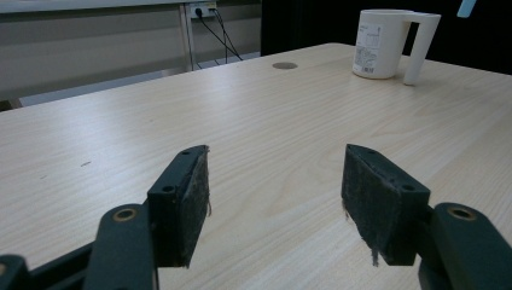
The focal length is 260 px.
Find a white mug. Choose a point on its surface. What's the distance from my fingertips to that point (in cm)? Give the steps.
Where the fingertips would meet: at (278, 162), depth ≈ 11.4 cm
White mug: at (384, 24), depth ≈ 37.4 cm
Ahead = object depth - fingertip depth = 37.4 - 11.4 = 26.0 cm
Right of the fingertips ≈ 17.5 cm
Down from the fingertips ≈ -18.1 cm
Straight-line distance = √(ahead² + right² + down²) = √(26.0² + 17.5² + (-18.1)²) = 36.2 cm
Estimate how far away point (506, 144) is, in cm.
25.8
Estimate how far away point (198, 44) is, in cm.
151.1
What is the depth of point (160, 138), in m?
0.269
